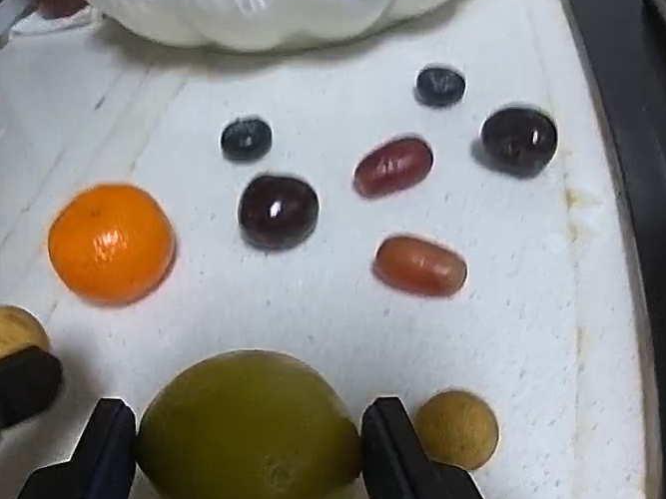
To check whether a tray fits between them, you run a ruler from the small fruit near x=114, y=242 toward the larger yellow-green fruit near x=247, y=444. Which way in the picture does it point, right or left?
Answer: Right.
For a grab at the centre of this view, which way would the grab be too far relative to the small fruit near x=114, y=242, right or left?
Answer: Right.
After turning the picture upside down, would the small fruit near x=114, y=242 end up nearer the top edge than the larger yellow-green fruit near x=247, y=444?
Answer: No.
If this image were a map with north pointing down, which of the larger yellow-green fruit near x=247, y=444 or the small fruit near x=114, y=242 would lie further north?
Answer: The larger yellow-green fruit.
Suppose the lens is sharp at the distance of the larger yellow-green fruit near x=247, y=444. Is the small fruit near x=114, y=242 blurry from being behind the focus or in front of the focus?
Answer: Behind the focus.
